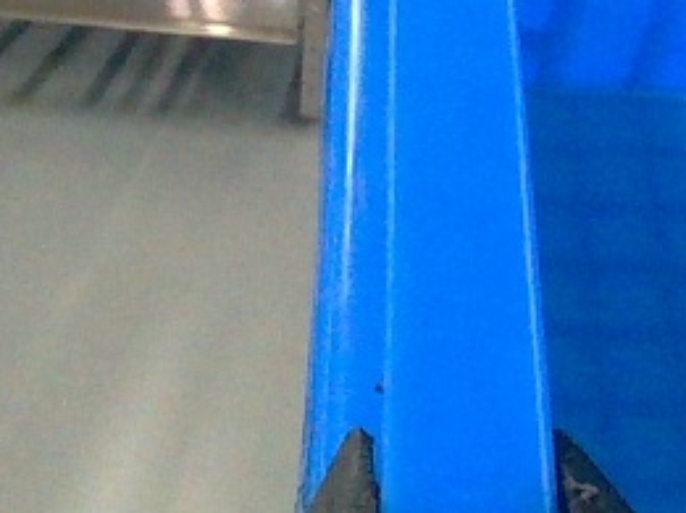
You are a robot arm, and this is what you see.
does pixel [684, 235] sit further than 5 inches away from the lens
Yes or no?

Yes.

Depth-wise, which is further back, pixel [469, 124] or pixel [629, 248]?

Pixel [629, 248].

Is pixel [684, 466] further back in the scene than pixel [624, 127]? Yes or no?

No.

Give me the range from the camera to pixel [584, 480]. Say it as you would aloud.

Three inches.

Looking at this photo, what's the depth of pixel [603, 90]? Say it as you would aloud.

Twelve inches.

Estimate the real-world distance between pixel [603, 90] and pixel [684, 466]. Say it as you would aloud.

Four inches.

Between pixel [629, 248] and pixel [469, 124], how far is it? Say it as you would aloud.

Eight inches.

